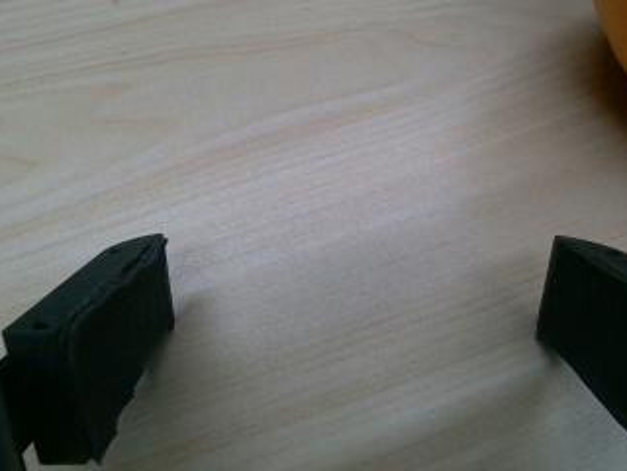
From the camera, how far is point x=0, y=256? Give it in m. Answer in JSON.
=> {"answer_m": 0.109}
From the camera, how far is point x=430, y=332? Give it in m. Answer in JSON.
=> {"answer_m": 0.101}
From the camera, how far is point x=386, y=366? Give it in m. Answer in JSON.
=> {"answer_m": 0.098}
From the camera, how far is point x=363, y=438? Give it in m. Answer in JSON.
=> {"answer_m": 0.091}
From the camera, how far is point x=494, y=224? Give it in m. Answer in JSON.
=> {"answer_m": 0.114}
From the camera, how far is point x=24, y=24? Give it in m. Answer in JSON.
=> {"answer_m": 0.150}
